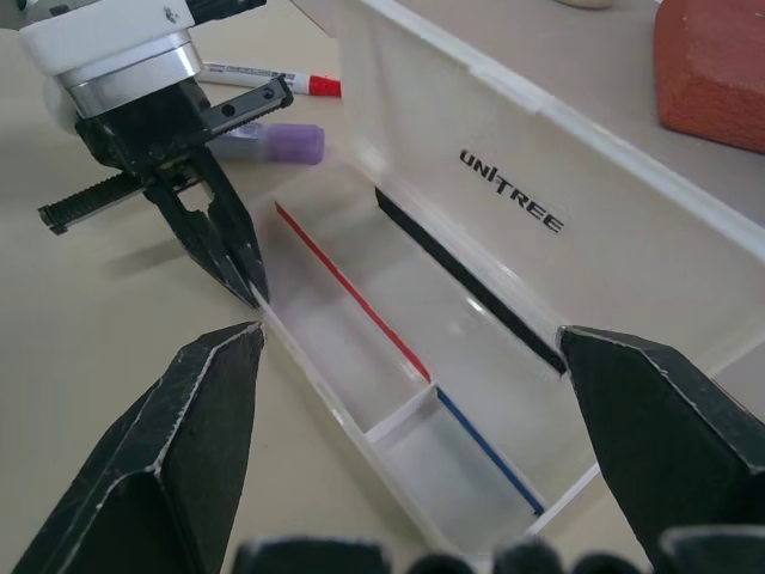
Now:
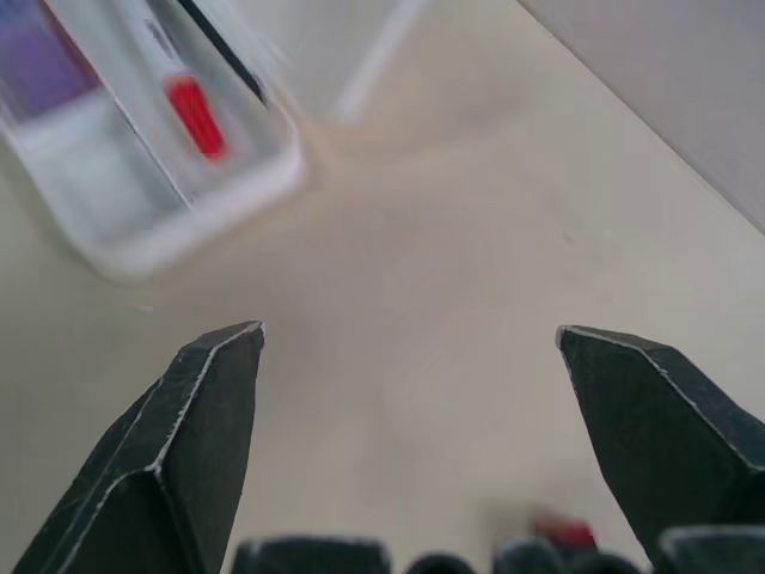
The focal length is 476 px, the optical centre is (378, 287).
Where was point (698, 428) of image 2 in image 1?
on the gripper
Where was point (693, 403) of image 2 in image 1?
on the gripper
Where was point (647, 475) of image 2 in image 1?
on the gripper
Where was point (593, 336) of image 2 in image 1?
on the gripper
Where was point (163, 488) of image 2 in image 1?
on the gripper
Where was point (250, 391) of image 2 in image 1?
on the gripper
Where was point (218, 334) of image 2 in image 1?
on the gripper
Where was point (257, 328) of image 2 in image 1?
on the gripper
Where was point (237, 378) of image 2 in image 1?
on the gripper
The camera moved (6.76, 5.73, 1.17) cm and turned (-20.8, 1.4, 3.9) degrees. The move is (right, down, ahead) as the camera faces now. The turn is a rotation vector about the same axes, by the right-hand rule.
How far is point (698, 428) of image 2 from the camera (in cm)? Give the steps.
In image 1: it moves with the camera, so can't triangulate
Depth by eye ≈ 6.2 cm
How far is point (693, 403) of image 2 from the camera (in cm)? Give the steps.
In image 1: it moves with the camera, so can't triangulate
Depth by eye ≈ 6.4 cm
